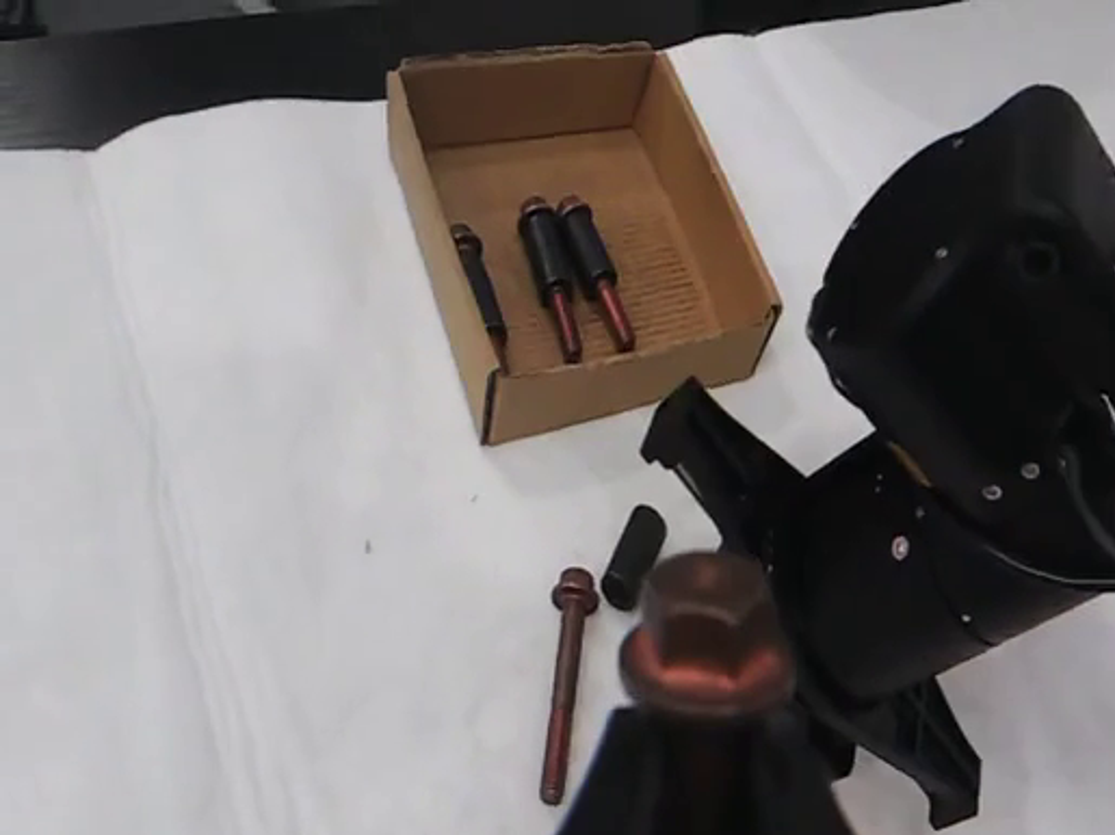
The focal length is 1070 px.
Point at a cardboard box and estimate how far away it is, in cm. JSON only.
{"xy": [626, 383], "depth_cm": 40.8}
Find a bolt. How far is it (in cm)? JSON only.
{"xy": [700, 630], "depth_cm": 10.0}
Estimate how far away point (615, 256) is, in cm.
46.4
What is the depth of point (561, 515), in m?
0.395
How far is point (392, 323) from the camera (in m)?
0.427
